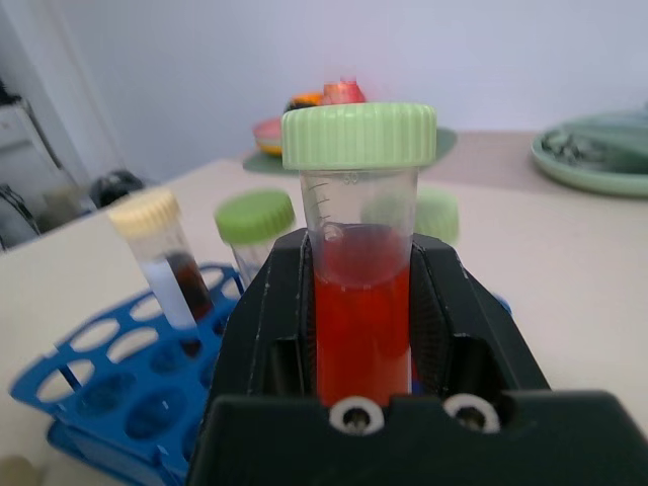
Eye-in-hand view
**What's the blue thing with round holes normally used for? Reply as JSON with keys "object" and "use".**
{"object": "blue rack", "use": "holding tubes upright"}

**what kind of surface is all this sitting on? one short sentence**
The items are on a pale, plain tabletop.

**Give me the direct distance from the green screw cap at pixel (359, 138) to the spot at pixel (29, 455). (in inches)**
10.1 inches

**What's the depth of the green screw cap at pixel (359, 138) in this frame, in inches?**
2.8 inches

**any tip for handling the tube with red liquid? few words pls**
Keep upright, grip gently.

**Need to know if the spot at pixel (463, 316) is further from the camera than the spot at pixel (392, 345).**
no

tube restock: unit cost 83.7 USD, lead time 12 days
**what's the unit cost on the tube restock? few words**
83.7 USD

